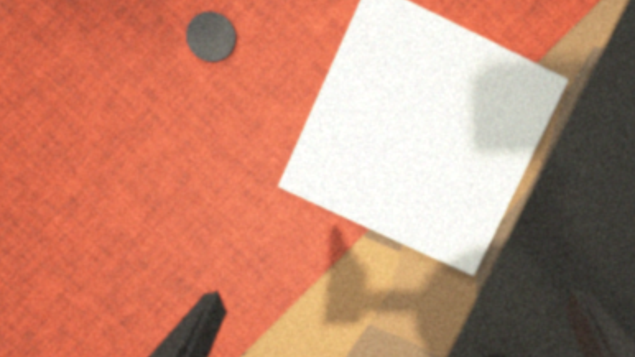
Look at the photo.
- Quick one: how much further out is point (x=38, y=160) than the tile at (x=421, y=130)?
A: 0.04 metres B: 0.19 metres C: 0.09 metres
- A: 0.04 metres
- Depth ordering question: point (x=484, y=176) in front of point (x=51, y=125) relative to the camera?
A: Yes B: No
- A: Yes
- I want the one farther from the camera, point (x=12, y=242) or point (x=334, y=171).
A: point (x=334, y=171) B: point (x=12, y=242)
- B: point (x=12, y=242)
- i need the depth for the coin at (x=211, y=37)
A: 0.20 metres B: 0.37 metres
- A: 0.20 metres
